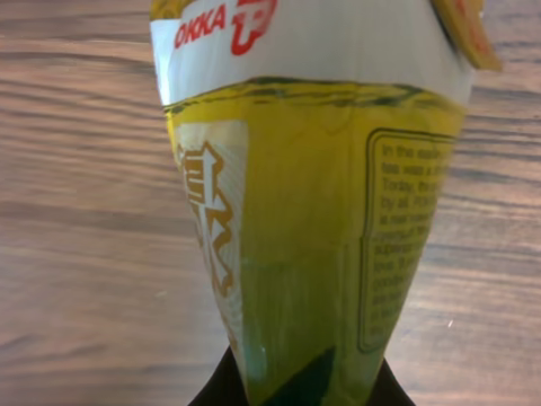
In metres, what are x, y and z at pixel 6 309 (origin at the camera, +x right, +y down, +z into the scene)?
(-0.152, 0.061, 0.219)

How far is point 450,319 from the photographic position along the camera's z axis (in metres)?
0.165

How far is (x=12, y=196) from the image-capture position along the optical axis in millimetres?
179

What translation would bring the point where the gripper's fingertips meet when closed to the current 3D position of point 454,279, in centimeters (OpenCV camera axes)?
(7.6, -0.1, 6.0)

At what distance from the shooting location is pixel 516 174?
0.130 m

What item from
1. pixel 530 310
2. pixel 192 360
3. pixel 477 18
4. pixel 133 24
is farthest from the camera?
pixel 192 360

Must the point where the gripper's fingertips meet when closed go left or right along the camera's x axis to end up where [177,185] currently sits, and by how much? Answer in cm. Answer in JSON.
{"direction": "left", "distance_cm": 4.5}

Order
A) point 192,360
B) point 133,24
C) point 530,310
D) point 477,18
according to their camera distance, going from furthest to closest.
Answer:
point 192,360, point 530,310, point 133,24, point 477,18

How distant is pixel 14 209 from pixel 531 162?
0.226 metres

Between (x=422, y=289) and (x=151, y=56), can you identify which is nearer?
(x=151, y=56)

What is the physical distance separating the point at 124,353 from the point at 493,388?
0.205 metres

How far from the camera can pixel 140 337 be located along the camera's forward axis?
21.0cm

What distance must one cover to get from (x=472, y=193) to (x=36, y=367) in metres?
0.273

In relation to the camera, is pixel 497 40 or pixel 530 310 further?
pixel 530 310

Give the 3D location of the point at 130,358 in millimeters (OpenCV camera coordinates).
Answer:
(-82, 92, 220)

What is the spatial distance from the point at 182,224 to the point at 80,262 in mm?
64

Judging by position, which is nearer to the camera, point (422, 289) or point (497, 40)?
point (497, 40)

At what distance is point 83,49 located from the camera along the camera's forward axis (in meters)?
0.140

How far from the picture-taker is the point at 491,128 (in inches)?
4.89

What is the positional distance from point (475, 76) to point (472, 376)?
149 millimetres

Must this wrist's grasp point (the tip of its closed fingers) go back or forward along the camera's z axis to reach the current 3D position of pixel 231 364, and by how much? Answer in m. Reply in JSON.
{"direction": "back", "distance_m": 0.027}

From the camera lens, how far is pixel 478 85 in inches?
4.69

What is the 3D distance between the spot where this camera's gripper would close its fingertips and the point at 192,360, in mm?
139

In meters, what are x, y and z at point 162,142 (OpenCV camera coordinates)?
(-0.043, -0.024, 0.151)

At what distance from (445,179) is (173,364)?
0.180 m

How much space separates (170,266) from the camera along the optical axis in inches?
7.14

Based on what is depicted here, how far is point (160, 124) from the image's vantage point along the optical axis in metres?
0.148
